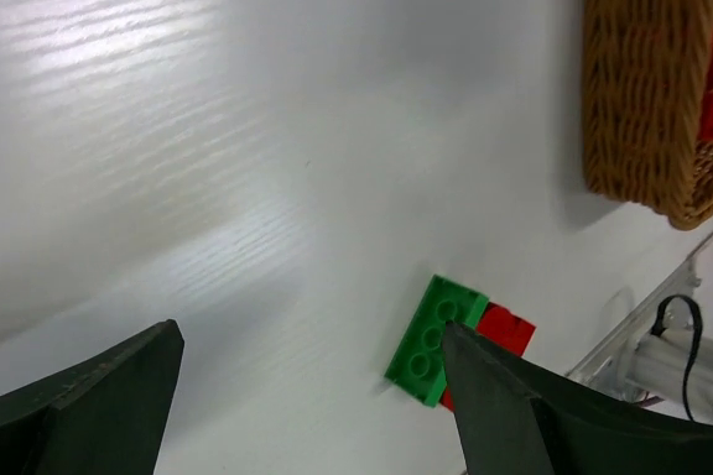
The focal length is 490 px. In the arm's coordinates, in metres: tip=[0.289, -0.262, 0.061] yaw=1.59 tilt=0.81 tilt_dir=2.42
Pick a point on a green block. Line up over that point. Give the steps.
Green block: pixel (416, 370)
Spot straight below the gripper: (232, 284)
Error right in the picture ≈ 0.095 m
Error up in the picture ≈ -0.064 m
Picture right, in the arm's axes = (cos(yaw), sin(yaw)) = (cos(1.59), sin(1.59)) = (-0.019, 1.000)
Picture up, in the arm's axes = (-sin(yaw), cos(yaw)) = (-1.000, -0.019)
Move = error right * picture right + error up * picture up = 0.095 * (-0.019, 1.000) + (-0.064) * (-1.000, -0.019) = (0.062, 0.096) m
Goal = tip + move = (0.289, -0.262) + (0.062, 0.096) = (0.351, -0.166) m
Length of the move = sqrt(0.062^2 + 0.096^2) = 0.114 m
Lined up before moving (within 0.02 m)? 0.114 >= 0.02, so no
